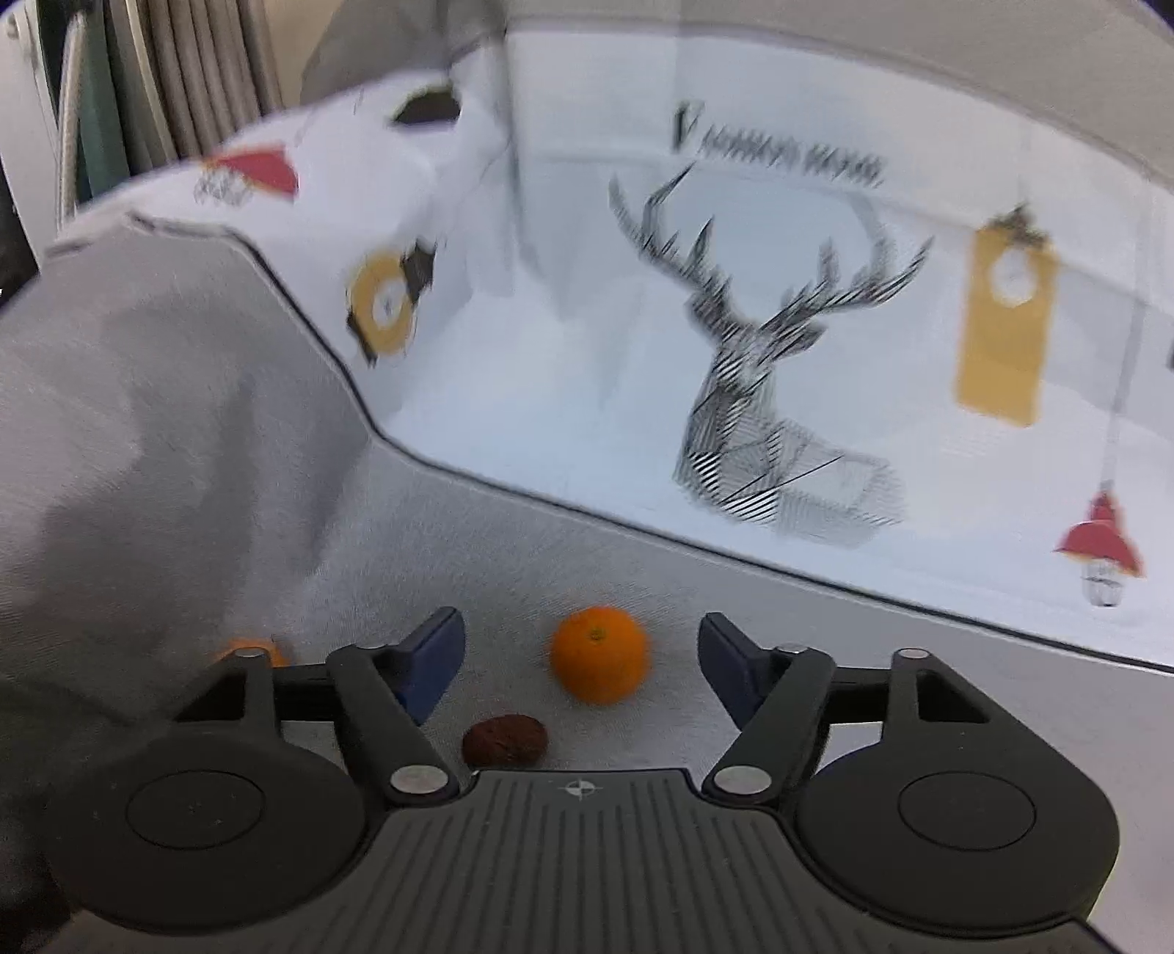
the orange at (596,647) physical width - 3.7 cm
